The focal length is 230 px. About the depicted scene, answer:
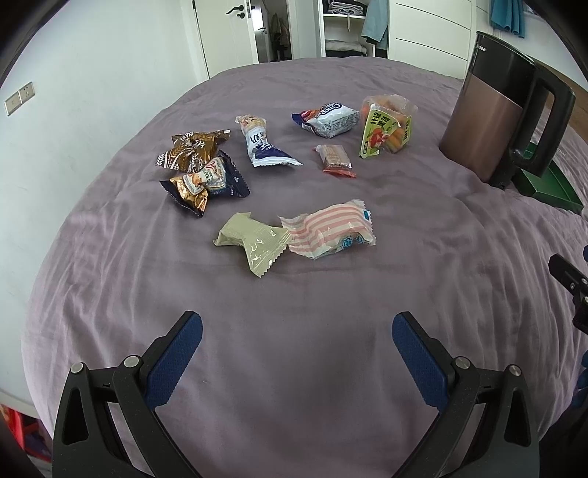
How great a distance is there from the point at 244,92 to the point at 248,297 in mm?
492

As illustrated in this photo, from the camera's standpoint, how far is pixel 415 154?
0.228 m

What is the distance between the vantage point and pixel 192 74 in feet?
4.601

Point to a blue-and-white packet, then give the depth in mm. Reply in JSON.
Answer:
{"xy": [326, 118], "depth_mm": 237}

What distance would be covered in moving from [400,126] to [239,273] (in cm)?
22.9

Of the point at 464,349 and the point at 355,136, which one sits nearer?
the point at 464,349

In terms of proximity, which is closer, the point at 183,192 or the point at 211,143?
the point at 183,192

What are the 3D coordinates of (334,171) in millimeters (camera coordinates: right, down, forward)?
(37, -72, 201)

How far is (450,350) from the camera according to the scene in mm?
101

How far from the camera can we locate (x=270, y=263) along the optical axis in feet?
0.470

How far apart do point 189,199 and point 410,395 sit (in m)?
0.206

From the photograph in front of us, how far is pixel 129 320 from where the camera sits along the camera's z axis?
122 mm

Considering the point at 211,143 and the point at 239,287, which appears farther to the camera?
the point at 211,143

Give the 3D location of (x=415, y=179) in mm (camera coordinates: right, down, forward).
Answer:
(123, -71, 199)

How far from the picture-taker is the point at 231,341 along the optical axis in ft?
0.380

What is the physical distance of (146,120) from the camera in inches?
40.47

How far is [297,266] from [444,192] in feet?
0.560

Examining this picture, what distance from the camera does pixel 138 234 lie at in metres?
0.170

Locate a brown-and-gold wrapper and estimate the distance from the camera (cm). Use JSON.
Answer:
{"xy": [191, 150], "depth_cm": 21.8}

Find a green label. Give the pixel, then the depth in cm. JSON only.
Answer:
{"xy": [386, 128], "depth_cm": 20.4}

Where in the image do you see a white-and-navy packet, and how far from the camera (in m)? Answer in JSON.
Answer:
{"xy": [263, 145], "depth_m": 0.214}

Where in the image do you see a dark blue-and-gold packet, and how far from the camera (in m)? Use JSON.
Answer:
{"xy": [206, 181], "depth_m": 0.175}

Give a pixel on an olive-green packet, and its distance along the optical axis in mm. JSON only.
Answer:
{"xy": [254, 241], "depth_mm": 147}
